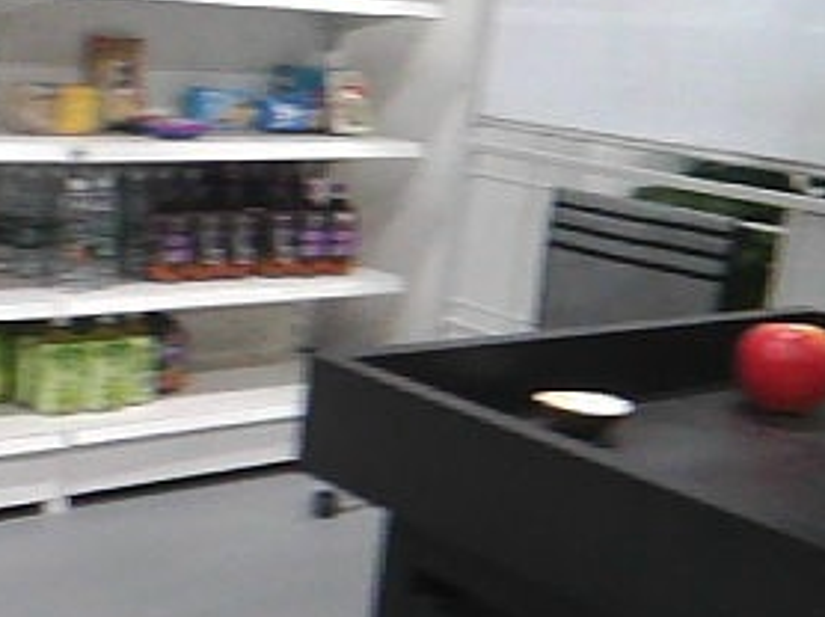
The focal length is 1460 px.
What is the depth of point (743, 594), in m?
0.909
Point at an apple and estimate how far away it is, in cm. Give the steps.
Location: (790, 363)
Endpoints: (789, 321), (789, 413)
Apparent span = 413 − 321 = 92 px
Actual span ≈ 8.8 cm
Distance from the camera = focal length × actual span / apparent span = 1460 × 8.8 / 92 = 139.7 cm
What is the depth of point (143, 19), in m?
3.280
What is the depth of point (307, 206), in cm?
335.4
